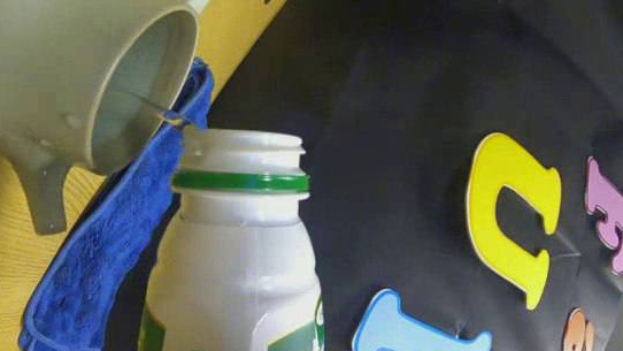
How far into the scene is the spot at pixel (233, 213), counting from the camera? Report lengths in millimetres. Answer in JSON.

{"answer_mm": 89}

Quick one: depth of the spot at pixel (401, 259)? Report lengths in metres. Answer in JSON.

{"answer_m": 0.518}

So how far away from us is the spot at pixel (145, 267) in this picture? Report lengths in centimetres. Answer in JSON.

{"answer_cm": 44.0}

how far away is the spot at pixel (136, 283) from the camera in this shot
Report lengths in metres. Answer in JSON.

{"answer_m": 0.429}

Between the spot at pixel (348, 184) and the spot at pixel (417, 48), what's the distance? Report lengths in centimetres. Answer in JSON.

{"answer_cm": 36.7}

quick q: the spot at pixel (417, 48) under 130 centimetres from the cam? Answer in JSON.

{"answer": true}

